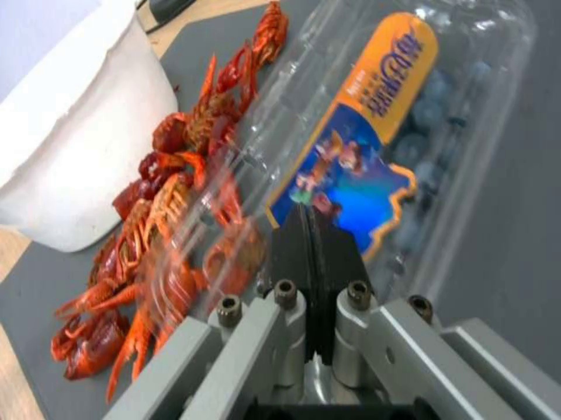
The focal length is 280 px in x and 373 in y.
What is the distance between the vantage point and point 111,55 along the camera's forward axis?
23.1 centimetres

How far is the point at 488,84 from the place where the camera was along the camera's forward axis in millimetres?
169

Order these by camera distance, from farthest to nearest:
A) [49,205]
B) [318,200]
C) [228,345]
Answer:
[49,205] > [318,200] > [228,345]

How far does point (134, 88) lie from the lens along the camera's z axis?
10.05 inches

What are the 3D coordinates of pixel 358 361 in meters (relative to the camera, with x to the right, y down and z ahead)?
(0.024, 0.036, 0.088)

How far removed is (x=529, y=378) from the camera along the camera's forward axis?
0.063m

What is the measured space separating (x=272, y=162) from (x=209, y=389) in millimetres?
173

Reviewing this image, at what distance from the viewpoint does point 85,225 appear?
259mm

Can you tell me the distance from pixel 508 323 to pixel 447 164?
0.218 ft

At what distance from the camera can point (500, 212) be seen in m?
0.136

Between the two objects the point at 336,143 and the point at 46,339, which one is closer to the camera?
the point at 336,143

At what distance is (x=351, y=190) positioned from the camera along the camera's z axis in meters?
0.138

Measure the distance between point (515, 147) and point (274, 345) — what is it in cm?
15.2

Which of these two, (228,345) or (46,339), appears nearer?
(228,345)

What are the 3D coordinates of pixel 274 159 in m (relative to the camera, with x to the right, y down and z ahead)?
(-0.005, -0.031, 0.224)

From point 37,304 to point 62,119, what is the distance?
171mm

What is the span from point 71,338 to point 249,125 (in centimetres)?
17.7

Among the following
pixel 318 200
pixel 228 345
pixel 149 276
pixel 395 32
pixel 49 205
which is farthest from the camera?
pixel 49 205

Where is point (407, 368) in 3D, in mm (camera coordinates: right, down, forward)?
(31, 29, 69)

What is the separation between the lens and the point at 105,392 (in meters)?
0.194

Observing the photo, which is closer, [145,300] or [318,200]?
[318,200]

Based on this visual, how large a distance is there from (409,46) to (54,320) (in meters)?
0.339

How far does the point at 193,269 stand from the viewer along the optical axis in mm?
188
